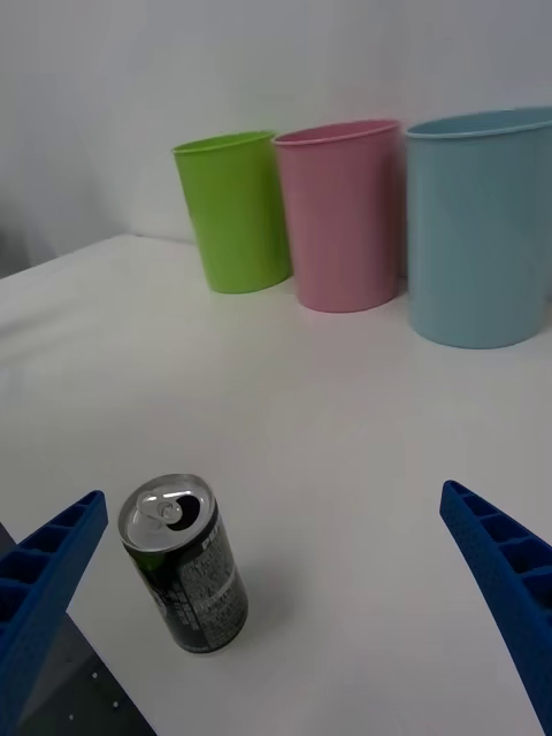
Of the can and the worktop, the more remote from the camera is the worktop.
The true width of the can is 5.3 cm.
